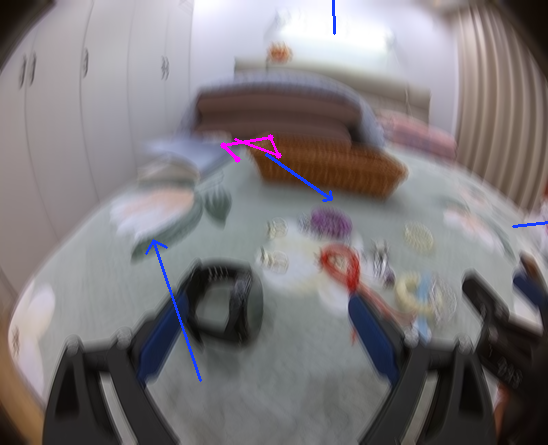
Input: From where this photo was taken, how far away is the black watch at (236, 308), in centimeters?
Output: 11.4 centimeters.
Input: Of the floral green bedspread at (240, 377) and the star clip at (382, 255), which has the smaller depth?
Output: The floral green bedspread.
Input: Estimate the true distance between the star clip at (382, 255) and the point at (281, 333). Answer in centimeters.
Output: 14.3 centimeters.
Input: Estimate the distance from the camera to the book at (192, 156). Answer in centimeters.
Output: 41.9 centimeters.
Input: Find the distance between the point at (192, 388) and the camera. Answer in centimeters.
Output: 10.1 centimeters.
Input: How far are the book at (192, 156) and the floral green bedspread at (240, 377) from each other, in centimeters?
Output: 43.1 centimeters.
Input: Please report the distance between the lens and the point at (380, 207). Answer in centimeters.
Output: 31.1 centimeters.
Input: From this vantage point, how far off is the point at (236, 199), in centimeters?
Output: 31.3 centimeters.
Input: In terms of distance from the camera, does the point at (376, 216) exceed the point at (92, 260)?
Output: Yes.
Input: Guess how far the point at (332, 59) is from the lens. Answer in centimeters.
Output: 138.0 centimeters.
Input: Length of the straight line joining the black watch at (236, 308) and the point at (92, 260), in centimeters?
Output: 20.7 centimeters.
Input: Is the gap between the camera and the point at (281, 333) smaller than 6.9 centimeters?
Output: No.
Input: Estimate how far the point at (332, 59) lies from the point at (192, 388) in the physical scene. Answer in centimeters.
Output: 221.8 centimeters.
